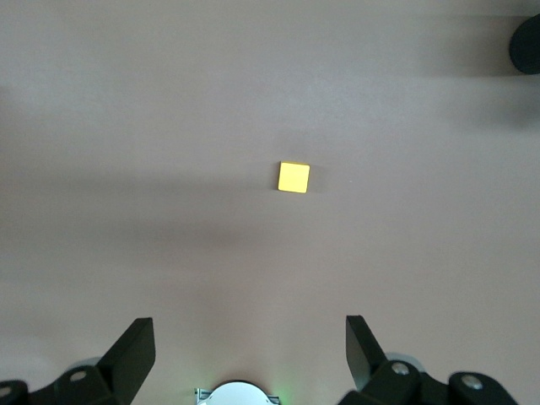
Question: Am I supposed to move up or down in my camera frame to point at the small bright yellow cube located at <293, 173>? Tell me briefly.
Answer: I'd say up.

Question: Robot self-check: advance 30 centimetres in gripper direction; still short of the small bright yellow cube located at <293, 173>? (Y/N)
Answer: Y

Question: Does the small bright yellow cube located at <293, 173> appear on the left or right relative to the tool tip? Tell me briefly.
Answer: From what I can see, right.

